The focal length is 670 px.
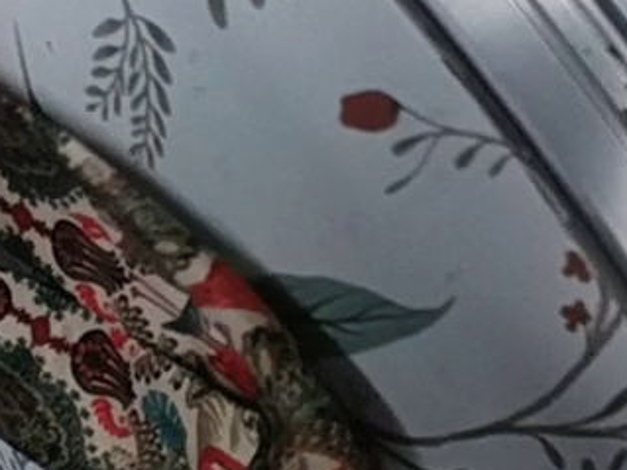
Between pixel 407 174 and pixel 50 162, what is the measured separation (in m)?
0.064

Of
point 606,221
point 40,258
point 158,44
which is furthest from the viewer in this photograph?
point 40,258

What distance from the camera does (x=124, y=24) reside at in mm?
102

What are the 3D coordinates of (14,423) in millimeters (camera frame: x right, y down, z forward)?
(-64, 41, 131)

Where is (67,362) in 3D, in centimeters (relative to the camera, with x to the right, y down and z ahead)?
(-4.8, 2.5, 12.3)

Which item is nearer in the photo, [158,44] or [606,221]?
[606,221]

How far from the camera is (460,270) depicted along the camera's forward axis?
88 millimetres

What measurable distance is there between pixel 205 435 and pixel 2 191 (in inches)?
2.40

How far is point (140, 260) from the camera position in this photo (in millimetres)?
107

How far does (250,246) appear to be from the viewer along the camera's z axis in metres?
0.103

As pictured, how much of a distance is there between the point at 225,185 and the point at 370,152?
25 mm

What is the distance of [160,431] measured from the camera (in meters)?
0.115

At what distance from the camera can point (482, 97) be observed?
0.080m

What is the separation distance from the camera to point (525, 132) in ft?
0.259

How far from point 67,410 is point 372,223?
0.246 feet

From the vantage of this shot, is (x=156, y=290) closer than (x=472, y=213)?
No

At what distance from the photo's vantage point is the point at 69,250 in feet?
0.383

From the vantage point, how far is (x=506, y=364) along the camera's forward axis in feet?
0.292

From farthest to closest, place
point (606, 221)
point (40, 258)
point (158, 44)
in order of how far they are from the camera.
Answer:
point (40, 258) > point (158, 44) > point (606, 221)

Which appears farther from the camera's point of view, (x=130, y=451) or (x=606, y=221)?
(x=130, y=451)

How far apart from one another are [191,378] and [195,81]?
49 mm

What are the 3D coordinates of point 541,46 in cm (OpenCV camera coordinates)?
(2.7, -2.2, 7.5)
